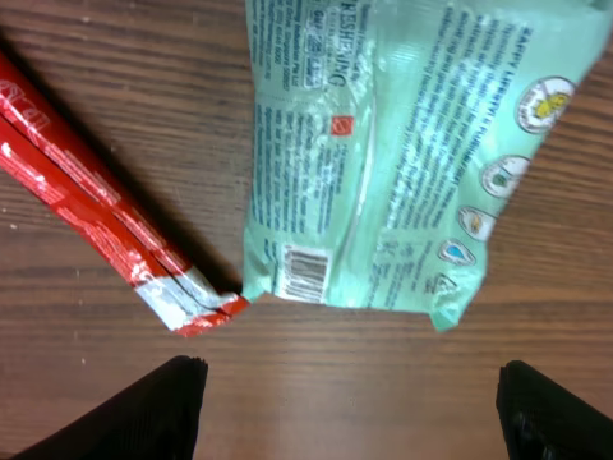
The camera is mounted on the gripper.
> Compute the left/right, up/down and forward/back components of the move to the long red packet, in the hand frame.
About 9.4 cm left, 5.3 cm up and 4.0 cm forward.
> Camera view: the barcode at pixel (303,283) left or right of the gripper?
Left, no doubt.
> In the approach direction, what's the distance between the fingertips and the barcode at pixel (303,283)?
Approx. 4.7 cm.
